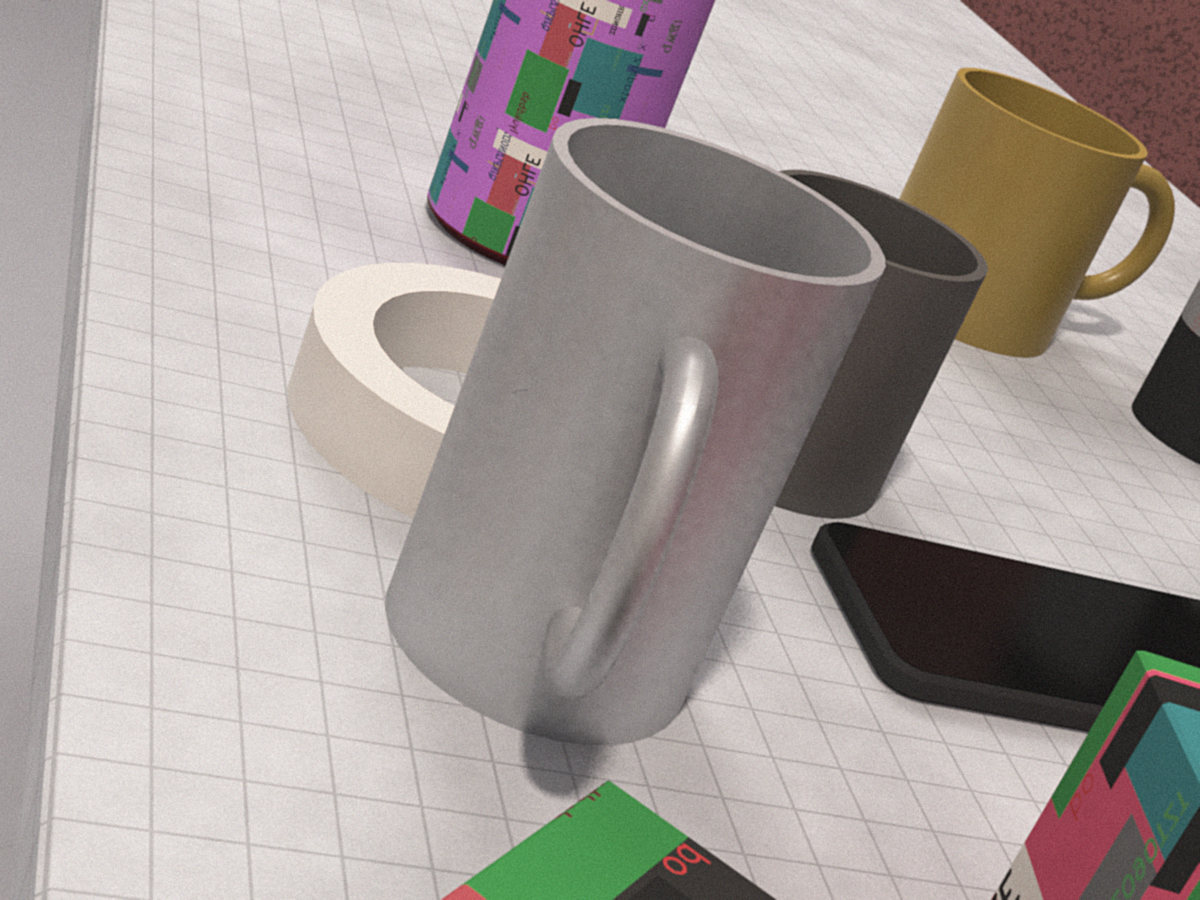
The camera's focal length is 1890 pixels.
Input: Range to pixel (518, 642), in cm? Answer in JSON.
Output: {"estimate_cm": 38.3}
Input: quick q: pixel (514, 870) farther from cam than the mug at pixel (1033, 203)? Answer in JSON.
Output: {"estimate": false}
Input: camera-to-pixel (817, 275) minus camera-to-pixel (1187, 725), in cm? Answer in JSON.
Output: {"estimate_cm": 10.1}
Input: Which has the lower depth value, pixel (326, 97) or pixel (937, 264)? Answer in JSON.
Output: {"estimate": "pixel (937, 264)"}
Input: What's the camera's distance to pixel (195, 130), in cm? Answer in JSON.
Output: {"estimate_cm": 61.7}
